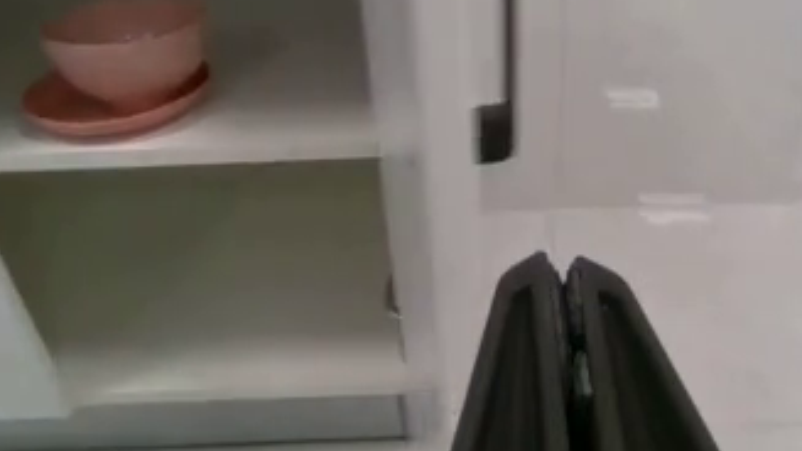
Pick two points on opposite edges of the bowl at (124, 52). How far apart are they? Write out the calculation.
Actual size ≈ 12.9 cm
Endpoints: (45, 52), (202, 52)
Apparent size = 202 - 45 = 157 px
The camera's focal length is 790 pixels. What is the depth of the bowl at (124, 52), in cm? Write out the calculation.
Distance from the camera = focal length × actual size / apparent size = 790 × 12.9 / 157 = 64.9 cm
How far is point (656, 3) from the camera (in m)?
1.192
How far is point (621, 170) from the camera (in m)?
1.378
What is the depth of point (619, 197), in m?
1.326
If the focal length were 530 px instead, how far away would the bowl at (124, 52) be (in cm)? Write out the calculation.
Distance from the camera = focal length × actual size / apparent size = 530 × 12.9 / 157 = 43.5 cm
